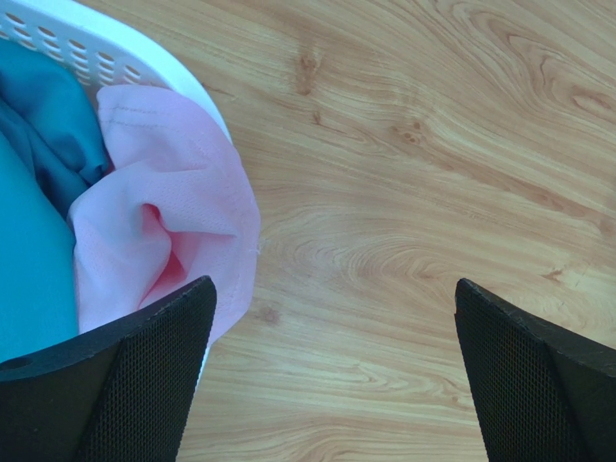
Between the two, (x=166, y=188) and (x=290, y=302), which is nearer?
(x=166, y=188)

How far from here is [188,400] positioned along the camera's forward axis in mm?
126

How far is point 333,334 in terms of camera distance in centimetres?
31.2

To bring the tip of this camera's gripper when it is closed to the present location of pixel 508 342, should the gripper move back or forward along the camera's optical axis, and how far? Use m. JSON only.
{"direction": "back", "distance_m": 0.050}

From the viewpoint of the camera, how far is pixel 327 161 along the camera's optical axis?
29.4 cm

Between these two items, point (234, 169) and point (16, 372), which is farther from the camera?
point (234, 169)

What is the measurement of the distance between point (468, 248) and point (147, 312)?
285 mm

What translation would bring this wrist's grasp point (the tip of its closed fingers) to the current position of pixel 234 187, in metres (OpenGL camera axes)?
(-0.040, 0.039, -0.026)

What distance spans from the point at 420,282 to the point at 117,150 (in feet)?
0.77

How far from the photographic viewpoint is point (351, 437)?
328mm

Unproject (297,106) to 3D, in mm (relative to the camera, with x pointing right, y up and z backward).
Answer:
(-7, 85, -284)

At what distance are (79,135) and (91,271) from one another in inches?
2.62

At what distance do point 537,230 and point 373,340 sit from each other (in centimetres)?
17.7

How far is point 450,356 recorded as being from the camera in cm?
34.5

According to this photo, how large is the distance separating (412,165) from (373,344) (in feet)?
0.47

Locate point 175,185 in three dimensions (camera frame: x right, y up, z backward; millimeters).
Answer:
(-46, 16, -149)

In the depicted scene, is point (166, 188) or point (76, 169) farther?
point (76, 169)

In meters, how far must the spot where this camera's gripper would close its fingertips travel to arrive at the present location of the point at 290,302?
0.16

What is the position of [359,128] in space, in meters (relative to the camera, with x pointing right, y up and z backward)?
(0.037, 0.074, -0.298)

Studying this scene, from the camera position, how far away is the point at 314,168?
11.51 inches

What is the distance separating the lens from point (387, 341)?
0.33 metres

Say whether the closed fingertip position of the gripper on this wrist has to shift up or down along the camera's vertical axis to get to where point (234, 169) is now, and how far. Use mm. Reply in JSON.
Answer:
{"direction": "up", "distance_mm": 46}

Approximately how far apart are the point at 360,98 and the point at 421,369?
0.727ft

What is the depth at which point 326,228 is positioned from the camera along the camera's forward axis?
0.30 meters

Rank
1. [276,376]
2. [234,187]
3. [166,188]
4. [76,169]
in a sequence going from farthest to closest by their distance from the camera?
1. [276,376]
2. [76,169]
3. [234,187]
4. [166,188]

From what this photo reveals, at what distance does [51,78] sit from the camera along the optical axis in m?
0.20

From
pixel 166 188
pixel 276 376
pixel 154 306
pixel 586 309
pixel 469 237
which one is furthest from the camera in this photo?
pixel 586 309
